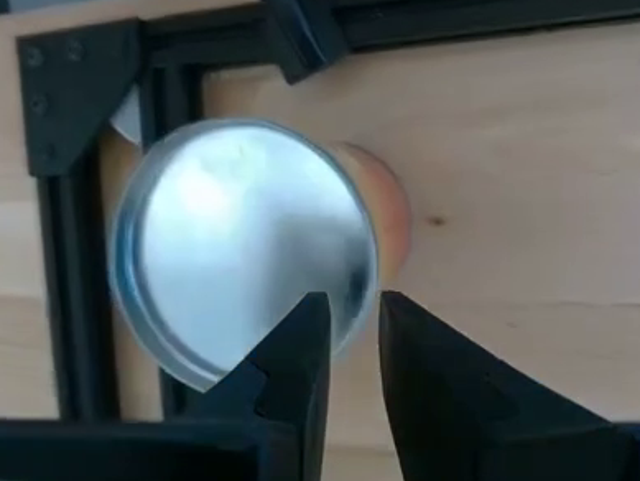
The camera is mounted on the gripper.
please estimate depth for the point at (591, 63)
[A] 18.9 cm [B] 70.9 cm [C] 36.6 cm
A
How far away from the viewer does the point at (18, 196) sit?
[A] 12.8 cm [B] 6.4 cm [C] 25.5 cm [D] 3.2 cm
C
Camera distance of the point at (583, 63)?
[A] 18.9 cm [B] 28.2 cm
A
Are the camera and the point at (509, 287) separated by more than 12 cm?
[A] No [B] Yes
B
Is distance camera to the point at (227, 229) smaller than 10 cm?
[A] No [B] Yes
A
